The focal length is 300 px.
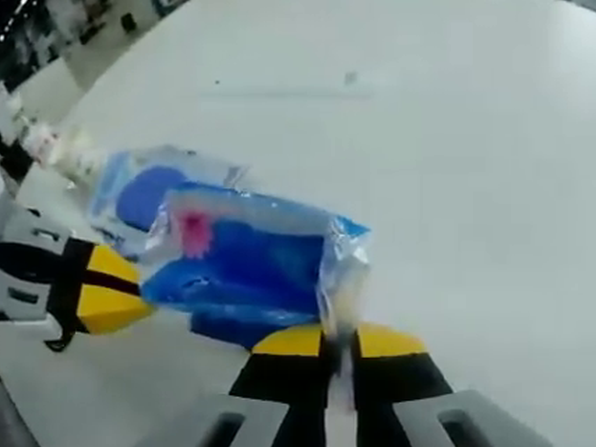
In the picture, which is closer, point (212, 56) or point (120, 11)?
point (212, 56)

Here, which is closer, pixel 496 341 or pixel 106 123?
pixel 496 341

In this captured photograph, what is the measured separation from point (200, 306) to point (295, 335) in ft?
0.206

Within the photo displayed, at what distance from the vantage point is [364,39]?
0.361m

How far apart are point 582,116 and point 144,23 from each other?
5153mm

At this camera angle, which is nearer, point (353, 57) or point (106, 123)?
point (353, 57)

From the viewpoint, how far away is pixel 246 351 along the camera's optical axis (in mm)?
203

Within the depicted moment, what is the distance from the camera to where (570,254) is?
0.163m

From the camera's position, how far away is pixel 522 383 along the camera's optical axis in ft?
0.449

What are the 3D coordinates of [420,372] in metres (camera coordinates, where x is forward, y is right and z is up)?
(0.073, 0.034, -0.045)

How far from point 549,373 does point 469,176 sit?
0.178 m

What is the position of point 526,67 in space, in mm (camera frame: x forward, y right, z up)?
(268, 304, 207)

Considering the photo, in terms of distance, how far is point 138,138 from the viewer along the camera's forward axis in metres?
0.371

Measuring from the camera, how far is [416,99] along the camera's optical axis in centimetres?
27.8

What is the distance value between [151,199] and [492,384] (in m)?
0.339

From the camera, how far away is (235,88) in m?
0.365

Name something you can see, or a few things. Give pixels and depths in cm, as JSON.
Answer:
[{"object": "pack", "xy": [144, 190], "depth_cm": 29.3}, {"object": "table", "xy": [514, 145], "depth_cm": 22.2}, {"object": "bag", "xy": [251, 264], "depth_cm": 14.2}]

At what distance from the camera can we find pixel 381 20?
1.271 feet
